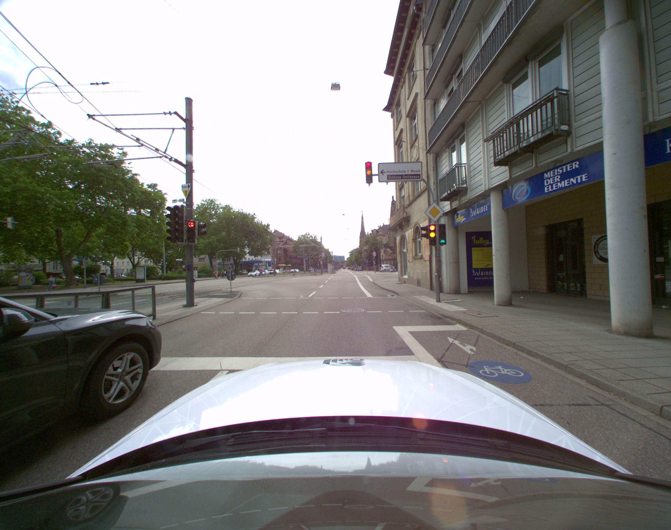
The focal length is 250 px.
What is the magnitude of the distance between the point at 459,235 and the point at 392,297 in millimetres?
4407

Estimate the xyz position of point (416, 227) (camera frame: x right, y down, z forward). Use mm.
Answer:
(4989, -2290, 16372)

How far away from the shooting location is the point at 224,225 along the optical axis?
226ft

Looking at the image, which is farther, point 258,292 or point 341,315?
point 258,292

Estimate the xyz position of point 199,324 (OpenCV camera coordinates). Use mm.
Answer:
(-3633, 1561, 6483)

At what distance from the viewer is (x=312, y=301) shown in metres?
11.0

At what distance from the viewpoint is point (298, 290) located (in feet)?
54.1

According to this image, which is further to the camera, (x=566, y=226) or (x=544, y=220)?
(x=566, y=226)

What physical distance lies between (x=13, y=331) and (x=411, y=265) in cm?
1735

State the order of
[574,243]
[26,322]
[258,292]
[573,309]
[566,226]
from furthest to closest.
1. [258,292]
2. [566,226]
3. [574,243]
4. [573,309]
5. [26,322]

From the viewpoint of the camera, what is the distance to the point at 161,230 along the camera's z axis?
38854mm

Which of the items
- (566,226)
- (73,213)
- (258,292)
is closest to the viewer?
(566,226)

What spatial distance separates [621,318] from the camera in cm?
470

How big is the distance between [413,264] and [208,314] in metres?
13.0

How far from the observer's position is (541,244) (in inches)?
443

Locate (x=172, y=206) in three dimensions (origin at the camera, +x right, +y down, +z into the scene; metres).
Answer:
(-6.18, -2.05, 9.24)

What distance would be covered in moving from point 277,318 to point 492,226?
25.2 ft

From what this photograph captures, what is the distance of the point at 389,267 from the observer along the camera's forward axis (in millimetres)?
63856

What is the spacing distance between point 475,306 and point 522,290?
5320 mm

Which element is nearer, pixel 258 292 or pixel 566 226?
pixel 566 226

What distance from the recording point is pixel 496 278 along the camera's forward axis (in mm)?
8481

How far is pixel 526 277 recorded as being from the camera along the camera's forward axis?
12100 millimetres

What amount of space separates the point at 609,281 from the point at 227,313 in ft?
31.2
